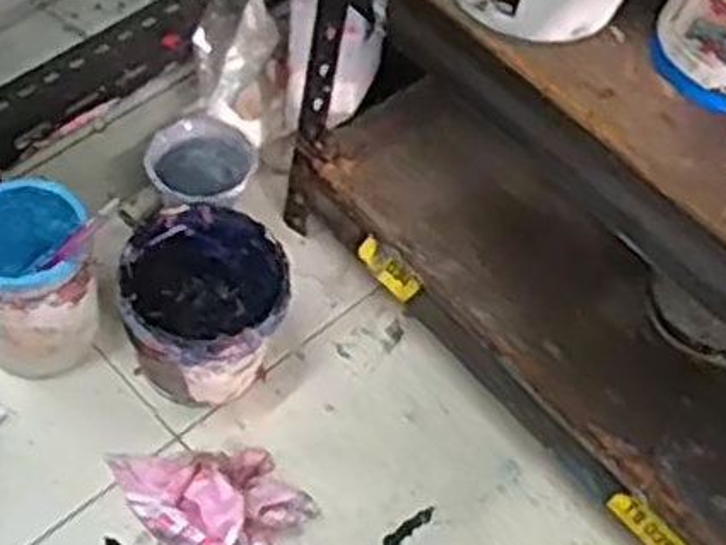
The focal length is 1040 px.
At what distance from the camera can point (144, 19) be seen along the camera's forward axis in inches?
34.77

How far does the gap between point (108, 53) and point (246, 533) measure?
1.342 feet

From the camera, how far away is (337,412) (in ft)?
2.865

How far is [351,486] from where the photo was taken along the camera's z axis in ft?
2.758

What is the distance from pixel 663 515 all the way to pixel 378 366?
25.4 cm

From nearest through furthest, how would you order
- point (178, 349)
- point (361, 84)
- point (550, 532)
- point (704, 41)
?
point (704, 41), point (178, 349), point (550, 532), point (361, 84)

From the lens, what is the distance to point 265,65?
0.930m

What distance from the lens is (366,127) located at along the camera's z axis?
2.998 ft

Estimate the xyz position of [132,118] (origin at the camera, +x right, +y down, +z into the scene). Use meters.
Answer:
(-0.232, -0.155, 1.032)

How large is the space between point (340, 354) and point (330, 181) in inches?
5.84

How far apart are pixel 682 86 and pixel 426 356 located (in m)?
0.349

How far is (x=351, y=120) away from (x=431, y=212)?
11.0cm

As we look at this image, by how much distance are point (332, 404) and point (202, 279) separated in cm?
15.0

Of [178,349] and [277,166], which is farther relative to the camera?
[277,166]

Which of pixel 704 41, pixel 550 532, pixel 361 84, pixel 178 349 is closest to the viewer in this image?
pixel 704 41

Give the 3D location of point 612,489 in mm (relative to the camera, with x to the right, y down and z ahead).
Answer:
(178, 159, 801)

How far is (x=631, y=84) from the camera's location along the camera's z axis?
655 millimetres

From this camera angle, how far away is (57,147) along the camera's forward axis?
1.014 metres

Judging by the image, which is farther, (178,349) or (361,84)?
(361,84)

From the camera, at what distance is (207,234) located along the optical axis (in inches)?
33.04

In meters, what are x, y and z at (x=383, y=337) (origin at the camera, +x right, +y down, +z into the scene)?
(0.015, 0.057, 0.928)

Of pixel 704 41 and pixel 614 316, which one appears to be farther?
pixel 614 316

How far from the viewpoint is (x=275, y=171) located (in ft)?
3.259
